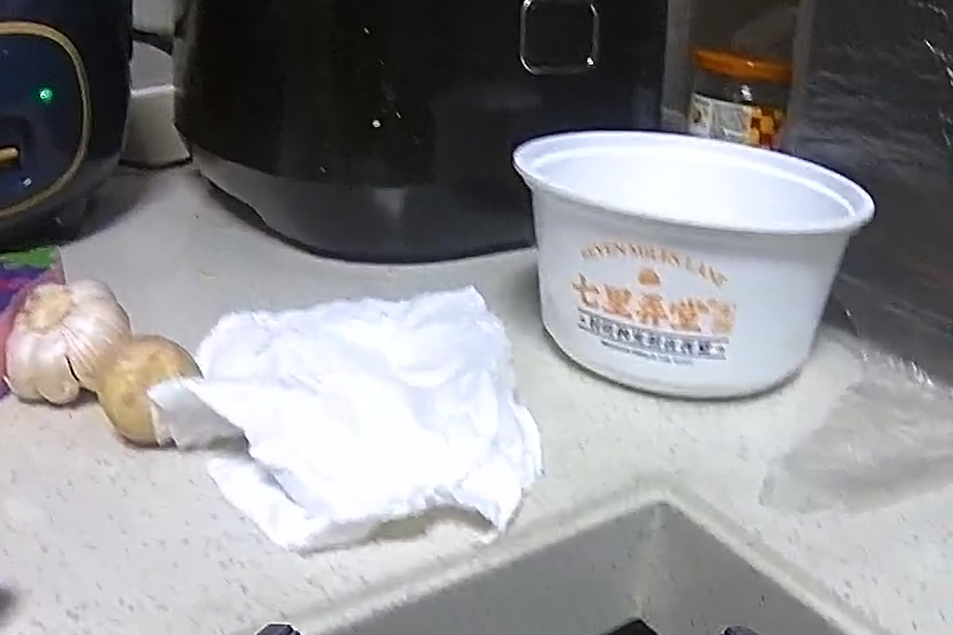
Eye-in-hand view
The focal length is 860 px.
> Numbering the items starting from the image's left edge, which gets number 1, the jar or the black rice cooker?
the black rice cooker
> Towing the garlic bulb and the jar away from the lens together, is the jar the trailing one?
no
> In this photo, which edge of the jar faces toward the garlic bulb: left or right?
left
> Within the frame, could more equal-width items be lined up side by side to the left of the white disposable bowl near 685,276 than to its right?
yes
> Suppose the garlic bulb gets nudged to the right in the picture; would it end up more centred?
yes
